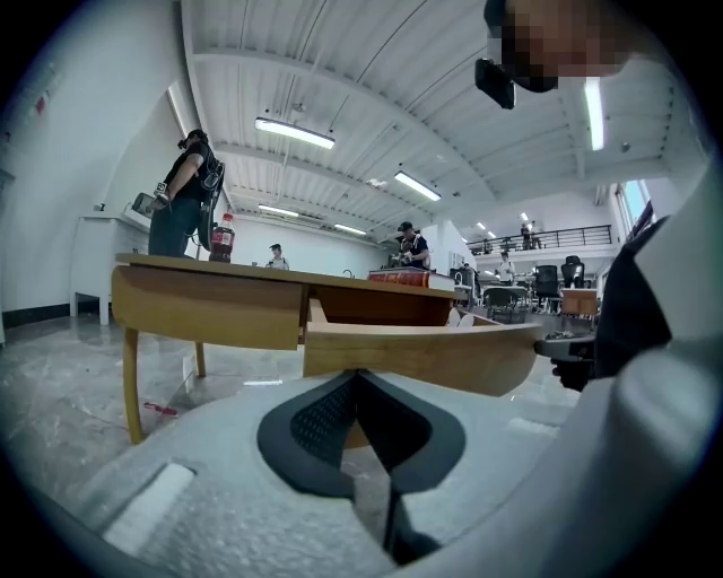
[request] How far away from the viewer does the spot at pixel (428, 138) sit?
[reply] 1.9 meters
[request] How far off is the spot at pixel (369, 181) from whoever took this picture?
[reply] 3.5 meters
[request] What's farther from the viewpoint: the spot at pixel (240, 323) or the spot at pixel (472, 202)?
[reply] the spot at pixel (472, 202)
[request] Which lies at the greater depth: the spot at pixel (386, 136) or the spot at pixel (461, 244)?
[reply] the spot at pixel (461, 244)
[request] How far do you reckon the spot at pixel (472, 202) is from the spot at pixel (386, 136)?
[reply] 2.7 meters
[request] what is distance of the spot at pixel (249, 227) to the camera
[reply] 4.7 meters
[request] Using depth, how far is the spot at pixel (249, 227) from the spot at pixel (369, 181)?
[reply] 4.0 meters
